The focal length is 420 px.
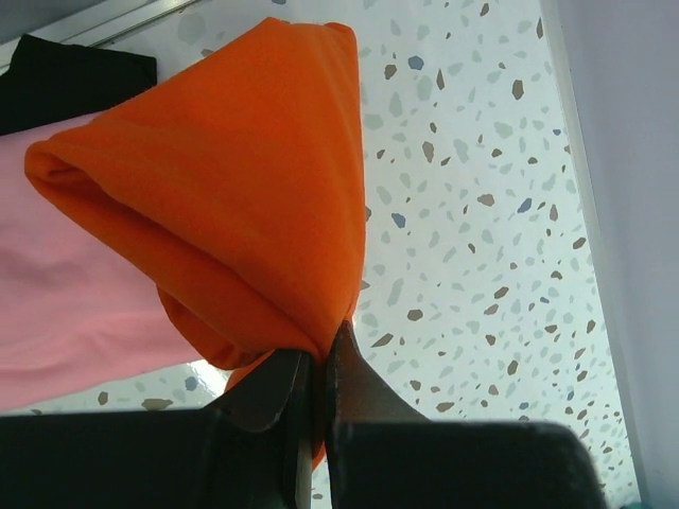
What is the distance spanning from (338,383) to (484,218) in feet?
1.295

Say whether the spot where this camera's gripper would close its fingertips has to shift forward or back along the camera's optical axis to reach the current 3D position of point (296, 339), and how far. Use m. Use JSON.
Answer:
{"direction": "back", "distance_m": 0.034}

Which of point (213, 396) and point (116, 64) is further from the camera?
point (213, 396)

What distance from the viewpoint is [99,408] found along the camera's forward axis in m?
0.372

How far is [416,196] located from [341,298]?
305 millimetres

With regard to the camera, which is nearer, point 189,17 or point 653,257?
point 189,17

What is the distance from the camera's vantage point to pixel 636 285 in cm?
50.3

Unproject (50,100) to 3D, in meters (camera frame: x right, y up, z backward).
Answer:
(-0.197, 0.105, -0.272)

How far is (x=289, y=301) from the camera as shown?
0.115m

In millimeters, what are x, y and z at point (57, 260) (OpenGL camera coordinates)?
(-186, -2, -263)

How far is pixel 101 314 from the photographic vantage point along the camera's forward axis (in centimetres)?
28.3

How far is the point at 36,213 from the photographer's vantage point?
25.7cm

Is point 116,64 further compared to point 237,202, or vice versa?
point 116,64

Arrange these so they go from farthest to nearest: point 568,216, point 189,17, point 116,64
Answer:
point 568,216, point 189,17, point 116,64

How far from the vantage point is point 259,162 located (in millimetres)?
127

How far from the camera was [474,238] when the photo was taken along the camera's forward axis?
44.9cm

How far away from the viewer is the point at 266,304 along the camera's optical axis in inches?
4.58

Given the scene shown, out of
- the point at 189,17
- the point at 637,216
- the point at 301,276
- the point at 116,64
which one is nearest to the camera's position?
the point at 301,276

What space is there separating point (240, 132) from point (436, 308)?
369 mm

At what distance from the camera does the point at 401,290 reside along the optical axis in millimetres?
439

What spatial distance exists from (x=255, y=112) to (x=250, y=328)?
0.069 m

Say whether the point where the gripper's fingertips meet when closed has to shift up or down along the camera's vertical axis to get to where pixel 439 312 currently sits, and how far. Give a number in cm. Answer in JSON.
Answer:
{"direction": "down", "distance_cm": 3.6}

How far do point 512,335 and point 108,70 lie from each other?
0.489 m

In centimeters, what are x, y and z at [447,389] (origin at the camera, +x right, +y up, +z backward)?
(12.2, -16.0, -50.0)

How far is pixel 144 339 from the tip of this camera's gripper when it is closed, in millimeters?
207

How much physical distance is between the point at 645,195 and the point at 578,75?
142 mm

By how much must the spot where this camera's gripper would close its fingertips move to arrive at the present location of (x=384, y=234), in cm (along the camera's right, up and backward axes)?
(4.6, 4.7, -26.5)
